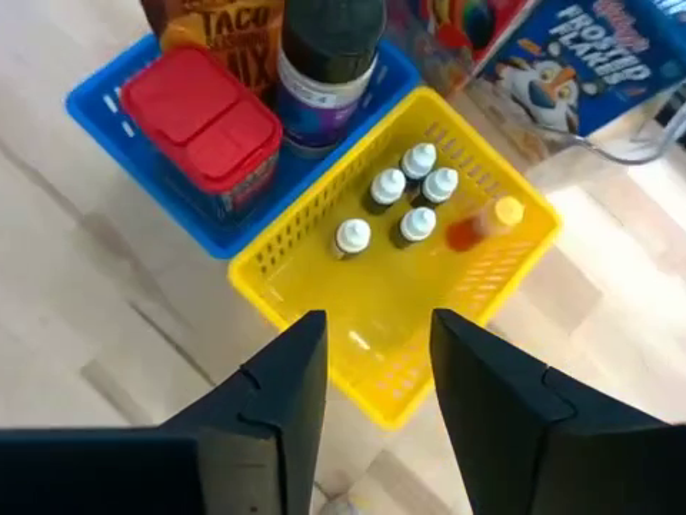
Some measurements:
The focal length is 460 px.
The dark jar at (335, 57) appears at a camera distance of 19.3 centimetres.
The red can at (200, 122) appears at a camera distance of 20.4 centimetres.
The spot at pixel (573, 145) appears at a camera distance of 28.5 centimetres.
